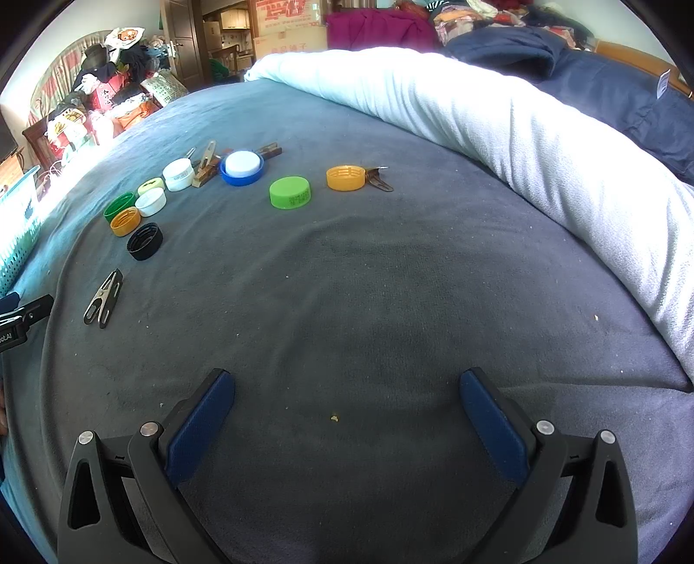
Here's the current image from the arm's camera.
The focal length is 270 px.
depth from camera for the spot at pixel (321, 374)
I need it in cm. A rough figure will do. -> I'd say 11 cm.
How long would a straight line from the spot at pixel (488, 104) to the spot at pixel (470, 362) be? I need it in cm. A rough figure will do. -> Somewhere around 23 cm.
If I'm looking through this camera, how far away is the spot at pixel (402, 405)? I need it in cm. A rough figure will do. -> 10 cm, roughly.
Tell me the distance from the viewpoint to the spot at pixel (488, 104). I need it in cm. A rough figure will do. -> It's 18 cm away.
In this image, is the spot at pixel (492, 472) over 4 cm away from the camera? -> yes
distance from camera to the spot at pixel (470, 362)? I need it in cm. A rough figure will do. -> The camera is 11 cm from the spot at pixel (470, 362).
Judge whether the spot at pixel (451, 152) lies more than 20 cm away from the camera. -> yes
